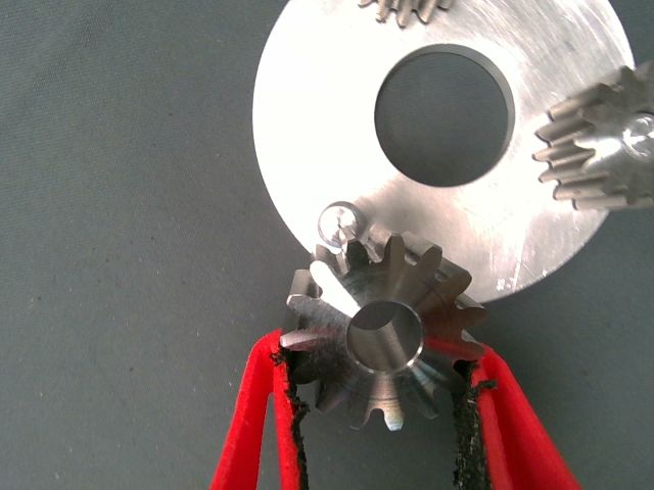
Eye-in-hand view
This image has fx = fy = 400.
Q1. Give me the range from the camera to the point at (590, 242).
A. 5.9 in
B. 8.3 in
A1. A. 5.9 in

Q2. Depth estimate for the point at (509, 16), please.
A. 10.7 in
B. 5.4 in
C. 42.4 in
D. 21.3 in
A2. B. 5.4 in

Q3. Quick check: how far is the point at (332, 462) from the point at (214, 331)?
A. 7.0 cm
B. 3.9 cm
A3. A. 7.0 cm

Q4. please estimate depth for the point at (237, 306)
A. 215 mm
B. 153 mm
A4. B. 153 mm

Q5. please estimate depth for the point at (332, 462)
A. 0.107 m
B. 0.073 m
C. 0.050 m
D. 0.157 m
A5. D. 0.157 m

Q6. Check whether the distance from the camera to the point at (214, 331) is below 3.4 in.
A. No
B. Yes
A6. A. No

